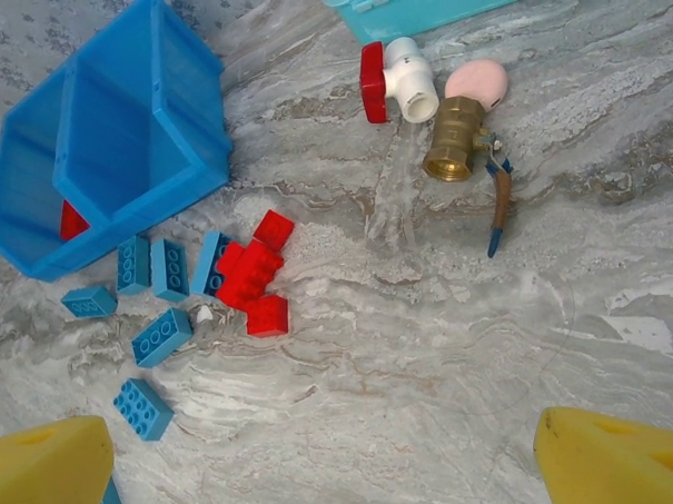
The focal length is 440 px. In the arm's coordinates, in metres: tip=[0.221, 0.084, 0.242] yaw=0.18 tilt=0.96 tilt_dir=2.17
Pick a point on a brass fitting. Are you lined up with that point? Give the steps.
Brass fitting: pixel (456, 122)
Where the gripper would land if lowered vertically: (505, 441)
Error right in the picture: about 0.011 m, ignoring height (the point only appears left of the landing spot because of the viewpoint)
Error up in the picture: about 0.225 m
Picture right, in the arm's axes = (cos(yaw), sin(yaw)) = (cos(0.18), sin(0.18)) = (0.984, 0.179)
Picture up, in the arm's axes = (-sin(yaw), cos(yaw)) = (-0.179, 0.984)
Move = error right * picture right + error up * picture up = 0.011 * (0.984, 0.179) + 0.225 * (-0.179, 0.984) = (-0.029, 0.223) m
Target = tip + move = (0.221, 0.084) + (-0.029, 0.223) = (0.192, 0.307) m
Distance to move = sqrt((-0.029)^2 + 0.223^2) = 0.225 m
Lined up (within 0.02 m)? 0.225 >= 0.02, so no
